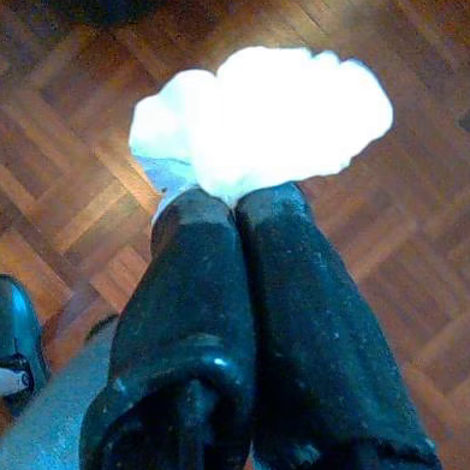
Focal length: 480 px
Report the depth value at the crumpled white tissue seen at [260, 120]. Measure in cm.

approximately 8 cm

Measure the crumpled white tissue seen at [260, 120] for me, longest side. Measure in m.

approximately 0.05 m

